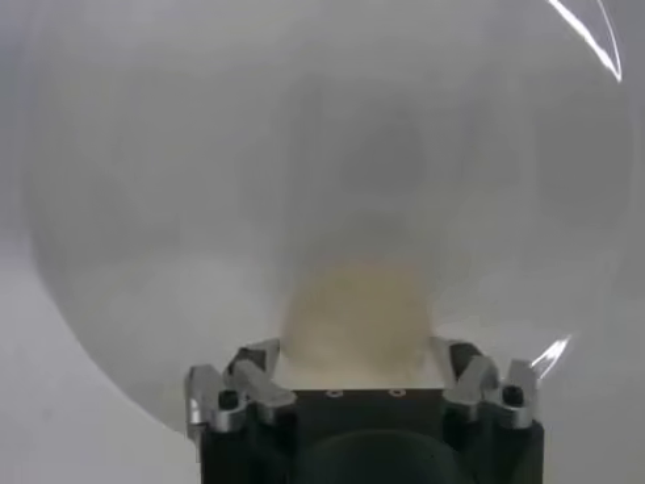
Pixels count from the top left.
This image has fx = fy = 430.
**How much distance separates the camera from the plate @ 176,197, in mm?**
224 mm

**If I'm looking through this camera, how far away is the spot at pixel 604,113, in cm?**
24.4 cm

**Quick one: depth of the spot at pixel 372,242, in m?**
0.248 m

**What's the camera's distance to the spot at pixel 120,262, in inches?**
8.9 in

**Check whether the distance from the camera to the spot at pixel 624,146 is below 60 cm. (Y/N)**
Y

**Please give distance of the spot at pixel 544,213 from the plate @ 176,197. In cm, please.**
20.7 cm

